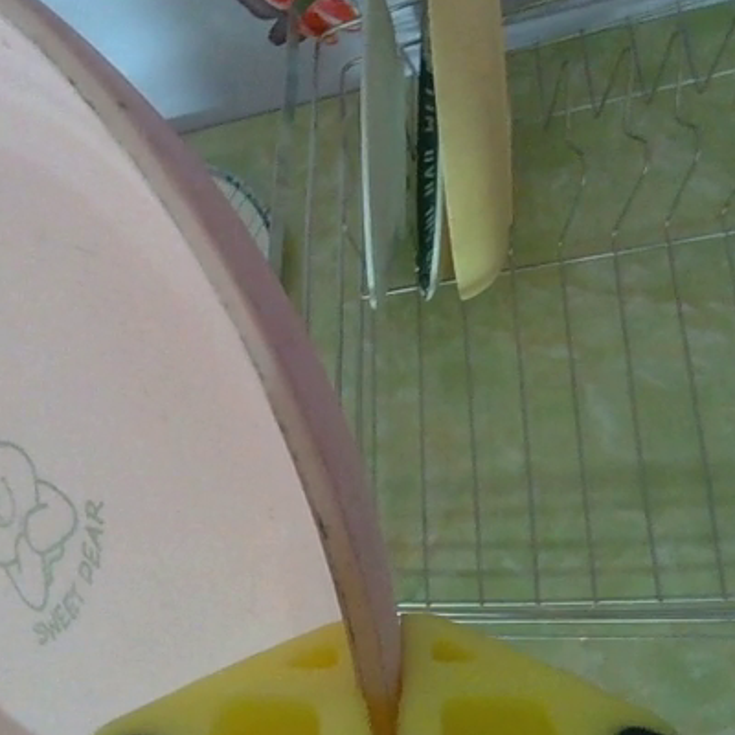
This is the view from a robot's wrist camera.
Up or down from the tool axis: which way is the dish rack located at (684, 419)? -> In the tool frame, the vertical direction toward the dish rack located at (684, 419) is down.
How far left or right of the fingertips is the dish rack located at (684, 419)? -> My estimate is 17.4 centimetres right.
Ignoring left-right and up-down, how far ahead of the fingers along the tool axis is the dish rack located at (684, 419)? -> The dish rack located at (684, 419) is 28.1 centimetres ahead.
